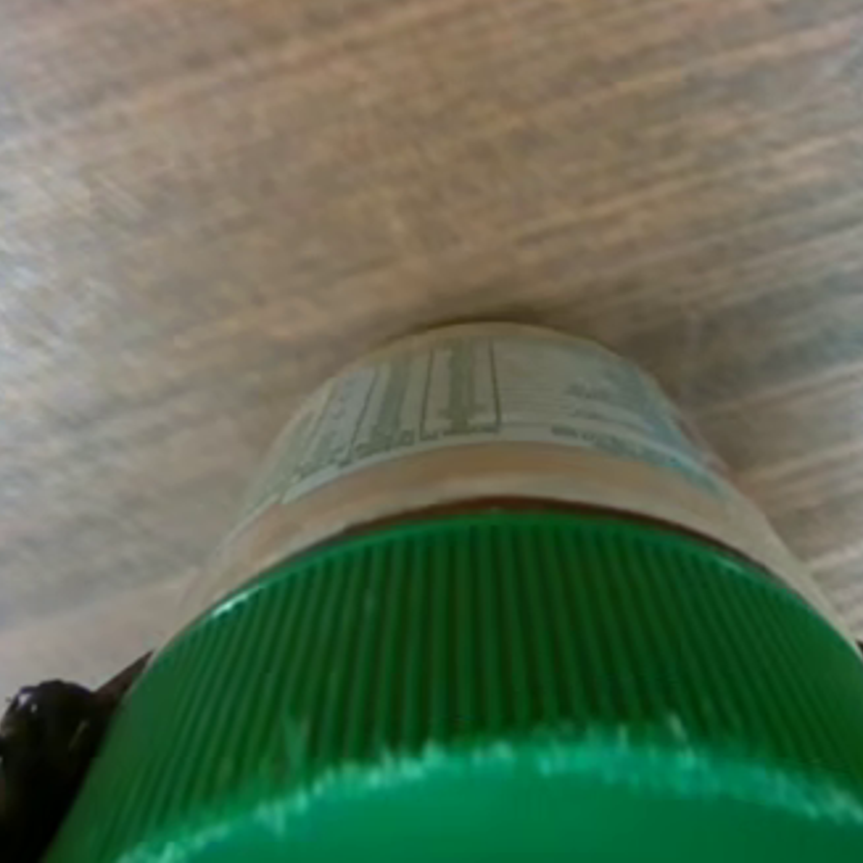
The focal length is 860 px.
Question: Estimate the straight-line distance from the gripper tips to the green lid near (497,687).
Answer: Looks like 45 millimetres.

